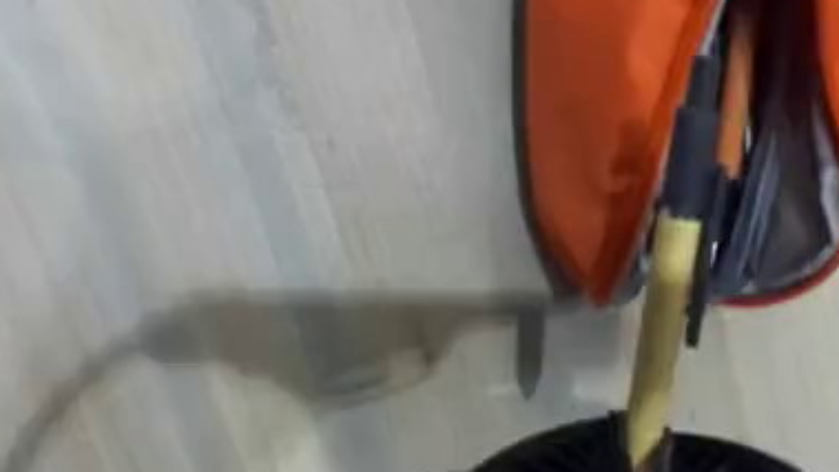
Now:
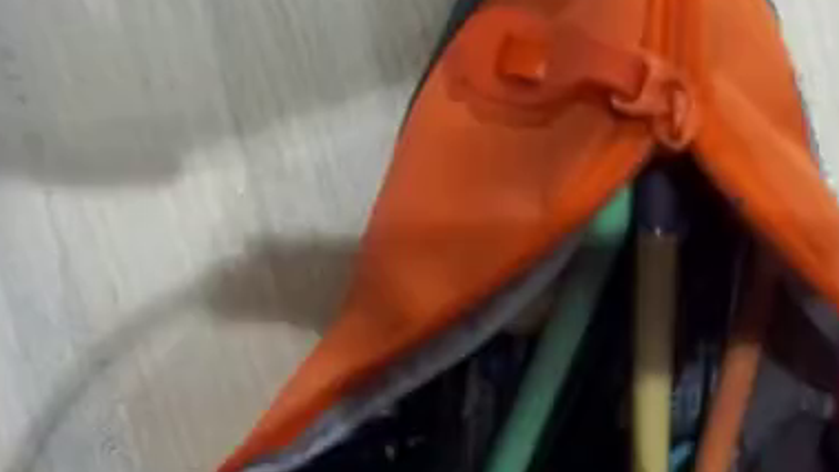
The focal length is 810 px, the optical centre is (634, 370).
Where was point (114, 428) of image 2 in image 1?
[265, 62]
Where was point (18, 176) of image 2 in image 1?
out of view
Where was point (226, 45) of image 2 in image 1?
out of view
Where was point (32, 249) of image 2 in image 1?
out of view
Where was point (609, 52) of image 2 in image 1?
out of view
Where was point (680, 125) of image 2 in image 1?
out of view
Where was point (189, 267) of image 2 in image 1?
out of view
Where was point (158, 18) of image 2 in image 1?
out of view
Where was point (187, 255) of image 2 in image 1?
out of view
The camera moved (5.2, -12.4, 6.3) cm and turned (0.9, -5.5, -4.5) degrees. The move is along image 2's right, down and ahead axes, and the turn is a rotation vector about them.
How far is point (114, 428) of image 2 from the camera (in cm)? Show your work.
Match in image 1: (265, 62)
Lens distortion: small
Without the rotation = (265, 62) rotated by (-0.9, 5.5, 4.5) degrees = (380, 63)
Disparity in y = 63 - 428 = -365 px
Pixels from centre = 63 - 370 = -307 px
Depth = (focal length * move down - pixels from centre * move ahead) / disparity = (810 * (-12.4) - (-307) * 6.3) / (-365) = (-10044 - (-1934.1)) / (-365) = -8109.9 / (-365) = 22.2 cm
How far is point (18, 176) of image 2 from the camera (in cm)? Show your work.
Match in image 1: out of view, so can't triangulate
Depth: about 20.6 cm
